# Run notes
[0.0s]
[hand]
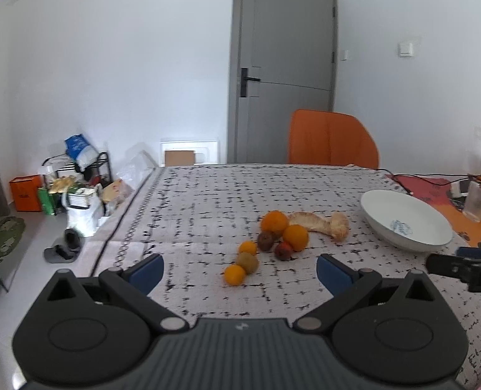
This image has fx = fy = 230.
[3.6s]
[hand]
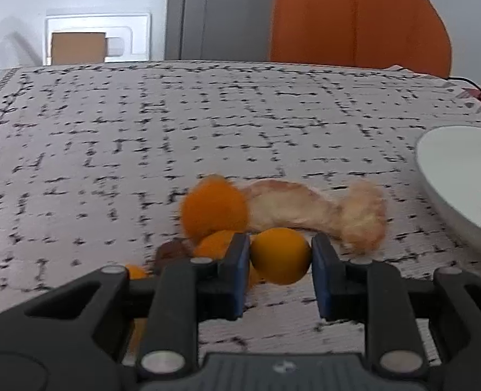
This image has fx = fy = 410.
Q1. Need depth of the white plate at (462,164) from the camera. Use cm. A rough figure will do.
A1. Approximately 34 cm.

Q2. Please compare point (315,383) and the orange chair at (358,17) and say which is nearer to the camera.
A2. That's point (315,383).

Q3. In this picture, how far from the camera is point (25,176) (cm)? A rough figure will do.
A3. I'd say 29 cm.

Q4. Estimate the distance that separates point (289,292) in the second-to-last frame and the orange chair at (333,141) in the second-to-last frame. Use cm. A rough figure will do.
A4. Straight line: 86 cm.

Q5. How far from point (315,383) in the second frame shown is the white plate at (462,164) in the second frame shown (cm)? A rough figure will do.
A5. approx 35 cm

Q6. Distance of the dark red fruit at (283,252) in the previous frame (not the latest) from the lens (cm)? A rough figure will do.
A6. 29 cm or so.

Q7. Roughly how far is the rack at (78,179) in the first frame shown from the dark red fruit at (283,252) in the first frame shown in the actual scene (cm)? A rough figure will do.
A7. approx 191 cm

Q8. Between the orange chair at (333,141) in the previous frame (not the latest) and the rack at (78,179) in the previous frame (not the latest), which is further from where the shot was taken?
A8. I'd go with the rack.

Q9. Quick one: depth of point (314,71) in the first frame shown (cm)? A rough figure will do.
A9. About 164 cm.

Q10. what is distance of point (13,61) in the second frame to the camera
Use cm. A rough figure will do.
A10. About 132 cm from the camera.

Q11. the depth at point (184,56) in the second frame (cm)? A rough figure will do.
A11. Somewhere near 170 cm.

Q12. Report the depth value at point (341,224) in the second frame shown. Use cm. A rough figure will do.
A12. It's 25 cm away.

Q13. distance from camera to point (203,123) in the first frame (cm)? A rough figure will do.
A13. Estimated at 174 cm.

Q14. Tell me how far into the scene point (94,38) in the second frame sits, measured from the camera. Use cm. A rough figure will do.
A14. 152 cm, roughly.

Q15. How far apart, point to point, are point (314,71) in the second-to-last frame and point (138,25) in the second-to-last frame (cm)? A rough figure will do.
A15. The distance is about 146 cm.

